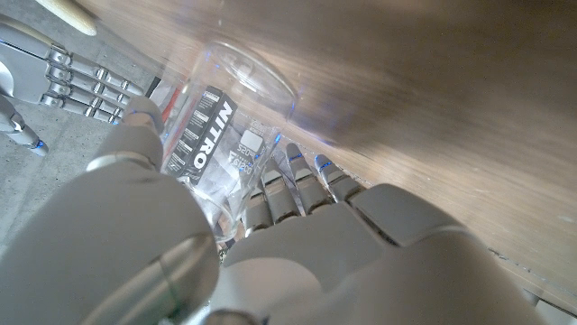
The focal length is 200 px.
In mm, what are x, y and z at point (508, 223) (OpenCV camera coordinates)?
(142, 33, 129)

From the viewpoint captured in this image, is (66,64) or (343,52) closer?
(343,52)

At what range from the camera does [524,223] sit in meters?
0.115

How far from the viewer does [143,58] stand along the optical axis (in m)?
0.446

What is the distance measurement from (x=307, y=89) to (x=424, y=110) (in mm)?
60

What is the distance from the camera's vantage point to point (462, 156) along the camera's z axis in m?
0.088

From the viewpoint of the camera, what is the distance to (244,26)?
0.299 feet

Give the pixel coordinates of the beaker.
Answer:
[246, 99]

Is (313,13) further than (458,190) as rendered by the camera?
No

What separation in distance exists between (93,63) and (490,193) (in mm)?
483

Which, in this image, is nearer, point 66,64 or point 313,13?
point 313,13

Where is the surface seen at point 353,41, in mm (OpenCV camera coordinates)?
(22, -36, 64)

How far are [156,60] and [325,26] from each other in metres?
0.407

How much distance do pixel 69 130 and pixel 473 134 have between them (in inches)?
40.70

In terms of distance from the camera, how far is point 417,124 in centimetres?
8.4

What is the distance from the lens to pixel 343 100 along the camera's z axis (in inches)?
4.02

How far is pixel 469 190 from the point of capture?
0.117m

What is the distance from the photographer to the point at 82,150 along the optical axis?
2.492 feet
